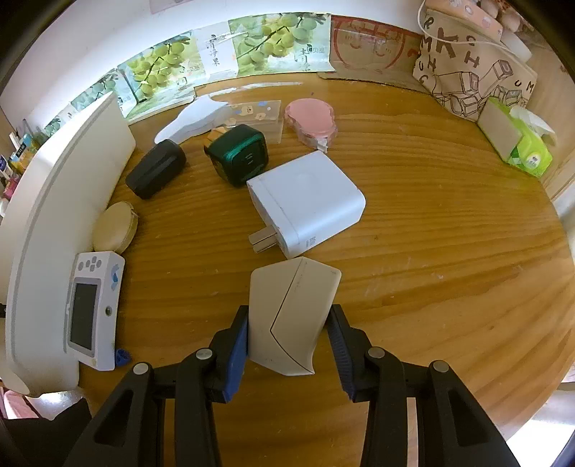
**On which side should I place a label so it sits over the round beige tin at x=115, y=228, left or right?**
Left

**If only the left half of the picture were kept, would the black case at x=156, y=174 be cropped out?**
No

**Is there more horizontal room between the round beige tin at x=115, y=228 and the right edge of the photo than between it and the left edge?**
Yes

